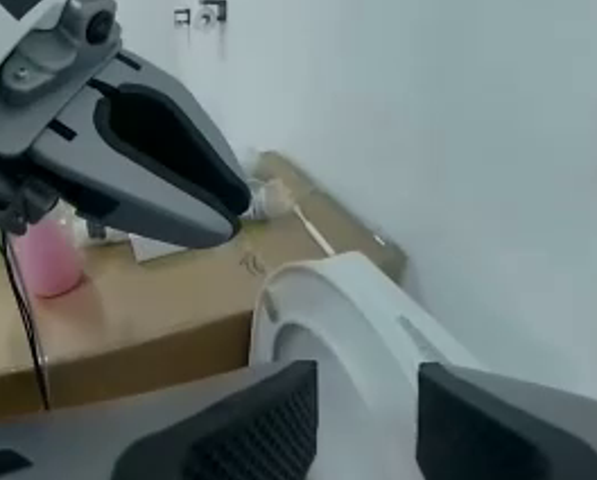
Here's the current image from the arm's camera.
Tell me which of the spot at column 444, row 118 and the lid at pixel column 331, row 372 sits nearer to the lens.
Answer:
the lid at pixel column 331, row 372
need distance the spot at column 489, row 347 to the lid at pixel column 331, row 372
A rough figure will do.
Answer:
approx. 28 cm
Farther one, the spot at column 489, row 347 or the spot at column 148, row 189?
Answer:
the spot at column 489, row 347
